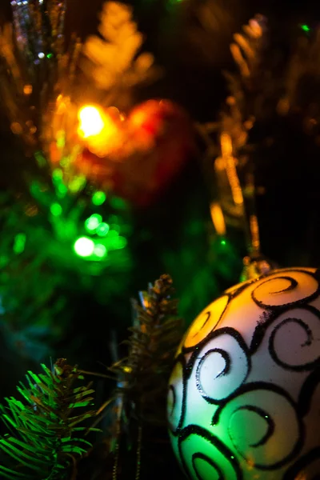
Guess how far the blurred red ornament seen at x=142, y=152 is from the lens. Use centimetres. I'd say 33.8 centimetres.
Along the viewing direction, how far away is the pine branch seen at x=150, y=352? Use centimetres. Approximately 27.2 centimetres.
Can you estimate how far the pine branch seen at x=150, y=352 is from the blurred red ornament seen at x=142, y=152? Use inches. Just about 4.2 inches.
